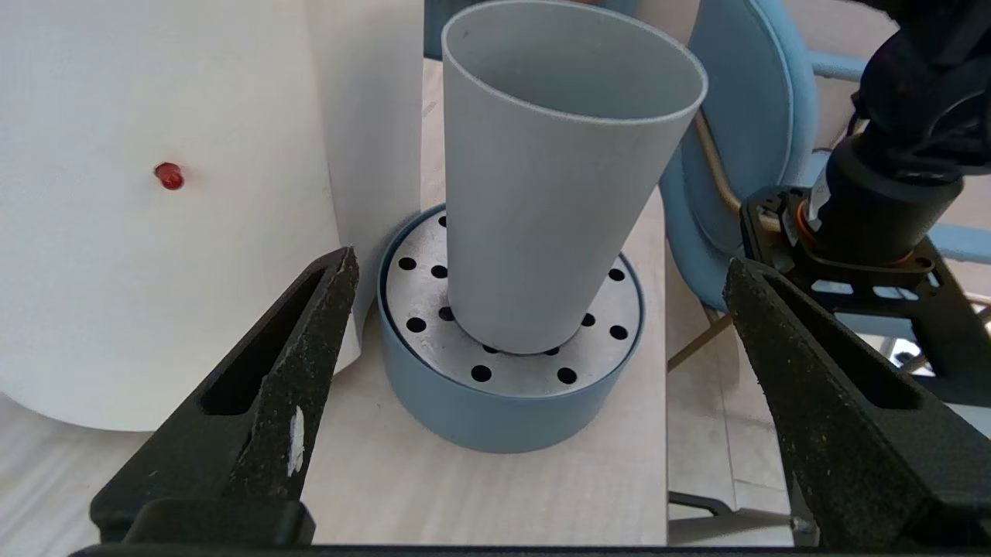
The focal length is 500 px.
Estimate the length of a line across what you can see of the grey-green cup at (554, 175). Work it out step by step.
Physical span ≈ 6.8 cm
Opposite edges: (446, 178), (661, 173)
Span in the image = √((661 − 446)² + (178 − 173)²) = 215 px
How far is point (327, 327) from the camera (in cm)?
10.9
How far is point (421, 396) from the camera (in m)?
0.215
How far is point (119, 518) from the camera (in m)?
0.062
